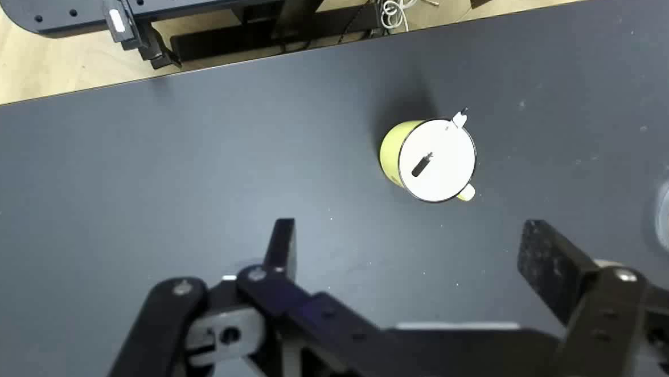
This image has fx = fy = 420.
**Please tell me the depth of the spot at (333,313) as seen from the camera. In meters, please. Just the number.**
0.092

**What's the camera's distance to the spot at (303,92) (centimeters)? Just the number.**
51.5

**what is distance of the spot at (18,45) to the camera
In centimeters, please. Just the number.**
110.6

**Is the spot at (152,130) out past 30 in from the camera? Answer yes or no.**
no

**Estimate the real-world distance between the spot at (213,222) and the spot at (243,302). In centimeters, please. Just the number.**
43.1

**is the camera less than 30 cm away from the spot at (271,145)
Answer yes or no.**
no

